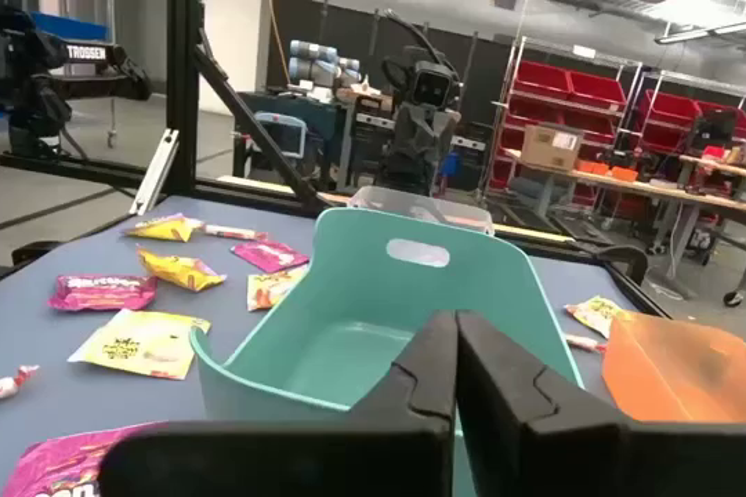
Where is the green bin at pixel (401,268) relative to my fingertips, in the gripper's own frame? 2.4 cm left, 11.0 cm down, 29.8 cm forward
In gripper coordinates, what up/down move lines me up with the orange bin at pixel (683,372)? 21.9 cm down
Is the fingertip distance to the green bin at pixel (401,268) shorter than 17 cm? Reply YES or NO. NO
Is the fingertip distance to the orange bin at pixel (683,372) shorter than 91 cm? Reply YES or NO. YES
